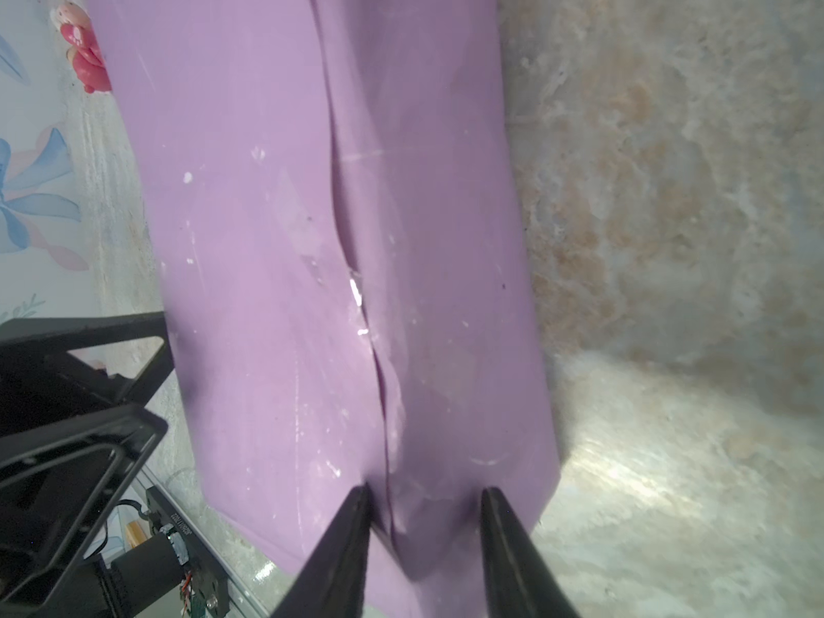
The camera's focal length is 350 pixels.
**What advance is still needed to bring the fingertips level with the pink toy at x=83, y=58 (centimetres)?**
It's 28.6 centimetres.

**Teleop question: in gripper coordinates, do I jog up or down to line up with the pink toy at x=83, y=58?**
It's up in the gripper's frame.

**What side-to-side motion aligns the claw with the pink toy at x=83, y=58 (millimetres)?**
Roughly 281 millimetres to the left.

